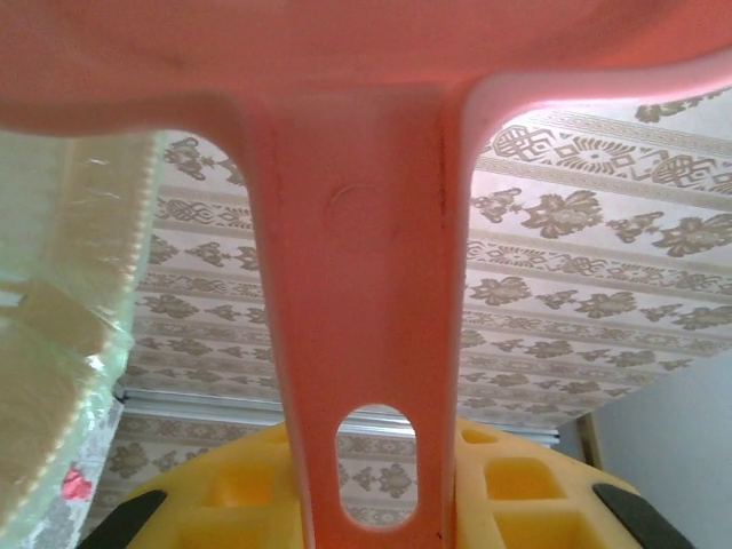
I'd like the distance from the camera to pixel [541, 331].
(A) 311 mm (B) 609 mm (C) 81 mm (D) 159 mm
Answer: B
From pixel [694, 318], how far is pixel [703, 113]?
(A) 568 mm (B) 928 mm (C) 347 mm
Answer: C
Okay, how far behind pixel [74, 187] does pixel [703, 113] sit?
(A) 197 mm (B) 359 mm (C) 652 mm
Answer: A
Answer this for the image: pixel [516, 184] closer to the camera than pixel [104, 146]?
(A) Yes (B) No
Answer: B
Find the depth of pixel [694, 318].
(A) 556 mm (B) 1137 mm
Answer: A
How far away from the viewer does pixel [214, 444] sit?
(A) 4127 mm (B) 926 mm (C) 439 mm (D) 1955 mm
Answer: B
